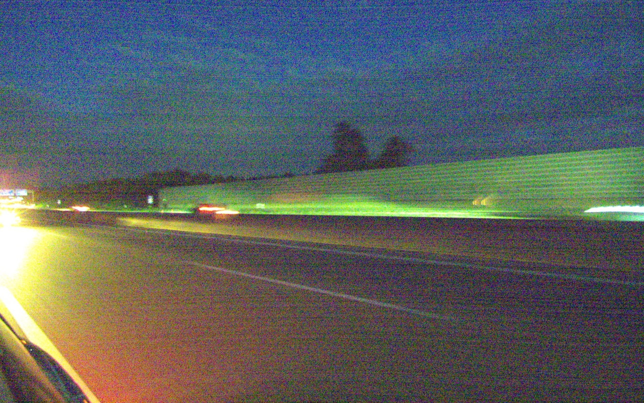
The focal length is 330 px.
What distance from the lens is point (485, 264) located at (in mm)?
7693

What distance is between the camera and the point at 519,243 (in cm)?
795

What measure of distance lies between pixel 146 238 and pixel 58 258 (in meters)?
5.75

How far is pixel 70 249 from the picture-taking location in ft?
39.4

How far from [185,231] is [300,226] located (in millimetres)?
8624

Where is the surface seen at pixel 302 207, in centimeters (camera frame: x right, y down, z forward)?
(-174, 75, 3943)

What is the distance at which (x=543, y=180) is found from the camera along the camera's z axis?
23.7 m

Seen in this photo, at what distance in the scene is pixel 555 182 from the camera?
23268 millimetres

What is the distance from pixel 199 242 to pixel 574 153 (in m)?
24.4

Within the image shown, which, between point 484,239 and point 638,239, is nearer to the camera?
point 638,239

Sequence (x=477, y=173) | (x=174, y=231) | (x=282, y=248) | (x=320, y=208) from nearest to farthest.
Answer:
(x=282, y=248) → (x=174, y=231) → (x=477, y=173) → (x=320, y=208)

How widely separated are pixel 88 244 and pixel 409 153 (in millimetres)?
50182

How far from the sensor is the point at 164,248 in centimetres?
1171

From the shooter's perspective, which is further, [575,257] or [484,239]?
[484,239]

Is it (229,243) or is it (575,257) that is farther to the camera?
(229,243)

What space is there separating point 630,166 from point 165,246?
87.5 ft

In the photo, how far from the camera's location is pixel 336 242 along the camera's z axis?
1139cm

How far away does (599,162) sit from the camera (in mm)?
21703

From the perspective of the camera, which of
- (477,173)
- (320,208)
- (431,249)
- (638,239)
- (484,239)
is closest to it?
(638,239)

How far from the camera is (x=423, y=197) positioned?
2964 cm

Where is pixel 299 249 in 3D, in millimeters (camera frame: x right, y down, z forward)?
(-562, 1518, 10739)

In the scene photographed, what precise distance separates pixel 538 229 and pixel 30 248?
669 inches

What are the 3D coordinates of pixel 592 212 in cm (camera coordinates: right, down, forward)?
(1719, 73, 2085)
